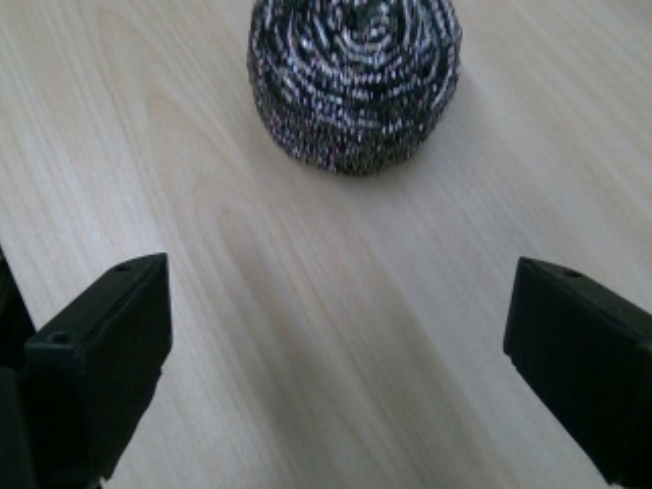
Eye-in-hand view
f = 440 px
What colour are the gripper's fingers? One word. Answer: Black
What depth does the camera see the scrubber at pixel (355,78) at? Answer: roughly 115 millimetres
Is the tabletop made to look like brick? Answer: No, the tabletop has a wood-grain look.
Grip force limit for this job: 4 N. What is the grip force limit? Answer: The grip force limit is 4 N.
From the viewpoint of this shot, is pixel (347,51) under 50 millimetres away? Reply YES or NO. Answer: NO
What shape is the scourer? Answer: Round, like a ball
